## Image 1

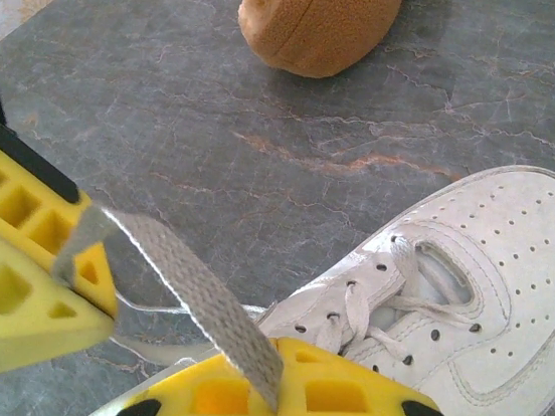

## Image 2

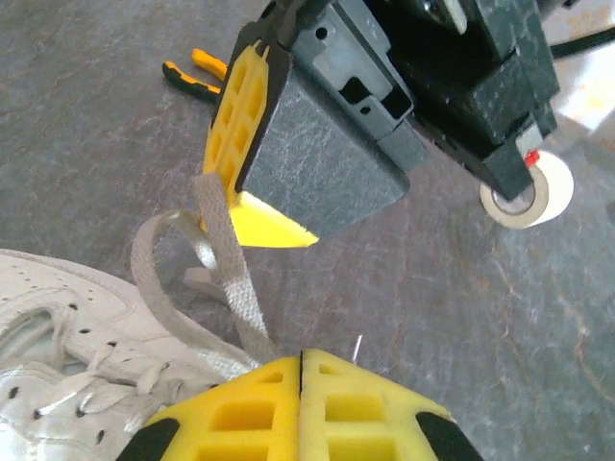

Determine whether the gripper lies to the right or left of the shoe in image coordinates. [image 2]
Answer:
right
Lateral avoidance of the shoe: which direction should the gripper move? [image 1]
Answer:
left
